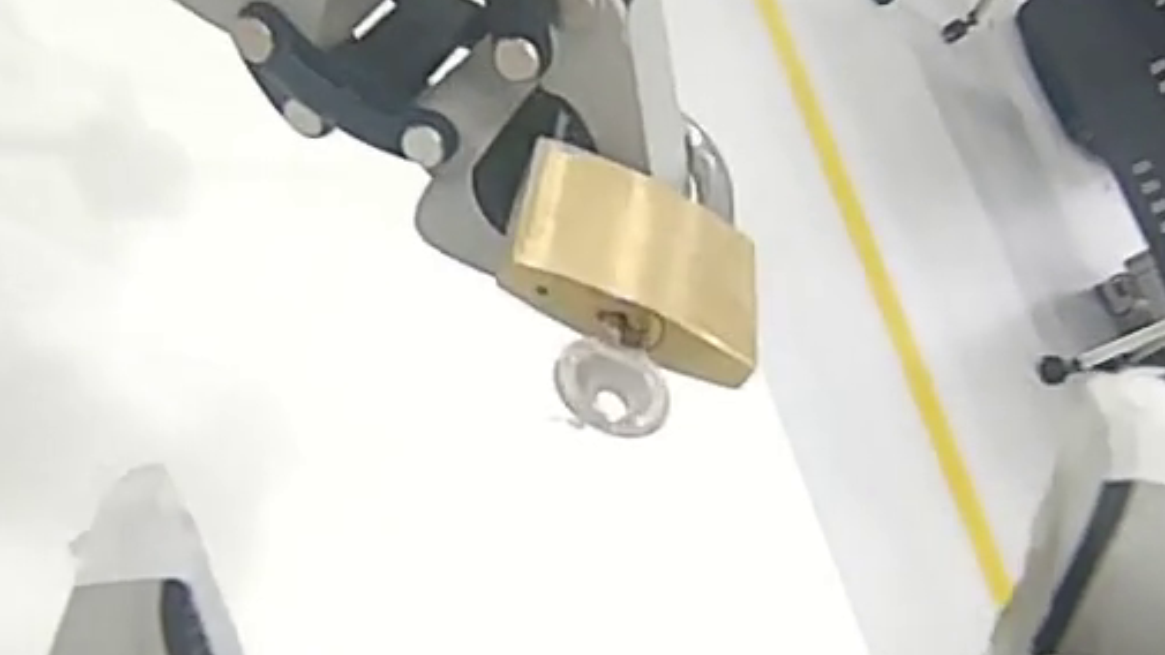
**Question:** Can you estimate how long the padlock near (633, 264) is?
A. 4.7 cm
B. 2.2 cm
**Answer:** A.

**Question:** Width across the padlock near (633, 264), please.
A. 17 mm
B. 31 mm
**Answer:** B.

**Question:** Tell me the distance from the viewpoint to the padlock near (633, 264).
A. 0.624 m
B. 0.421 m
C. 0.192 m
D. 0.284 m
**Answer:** C.

